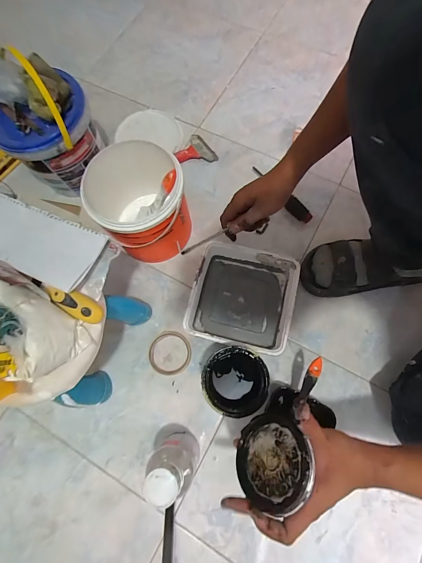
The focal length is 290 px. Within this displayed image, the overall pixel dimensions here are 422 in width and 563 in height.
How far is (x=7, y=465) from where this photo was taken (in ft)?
1.820

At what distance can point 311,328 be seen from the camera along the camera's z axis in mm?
599

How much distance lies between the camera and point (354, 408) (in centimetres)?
54.8

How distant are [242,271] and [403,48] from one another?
46.4 cm

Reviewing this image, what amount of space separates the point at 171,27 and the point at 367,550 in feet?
4.326

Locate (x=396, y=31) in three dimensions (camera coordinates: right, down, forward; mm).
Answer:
(134, -180, 208)

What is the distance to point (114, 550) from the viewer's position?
1.668 feet

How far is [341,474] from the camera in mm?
322

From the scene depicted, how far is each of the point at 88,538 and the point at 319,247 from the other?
2.327 feet

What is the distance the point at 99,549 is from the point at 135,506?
0.092m

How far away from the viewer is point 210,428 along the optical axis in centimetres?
54.9

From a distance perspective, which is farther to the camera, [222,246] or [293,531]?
[222,246]

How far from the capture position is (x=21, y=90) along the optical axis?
0.539 meters

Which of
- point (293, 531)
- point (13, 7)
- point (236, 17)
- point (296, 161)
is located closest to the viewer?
point (293, 531)

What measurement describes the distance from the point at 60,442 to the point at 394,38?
2.443 feet

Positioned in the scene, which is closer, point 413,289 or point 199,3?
point 413,289

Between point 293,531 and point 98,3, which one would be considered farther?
point 98,3

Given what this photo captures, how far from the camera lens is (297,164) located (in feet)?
1.434

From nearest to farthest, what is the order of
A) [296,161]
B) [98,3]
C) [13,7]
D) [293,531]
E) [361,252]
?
[293,531], [296,161], [361,252], [98,3], [13,7]

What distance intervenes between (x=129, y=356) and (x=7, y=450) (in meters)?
0.289

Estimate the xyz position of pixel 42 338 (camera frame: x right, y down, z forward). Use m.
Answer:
(-0.213, 0.072, 0.364)

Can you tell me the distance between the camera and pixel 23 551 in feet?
1.673

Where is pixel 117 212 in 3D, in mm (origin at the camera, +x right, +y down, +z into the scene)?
(-204, -151, 628)
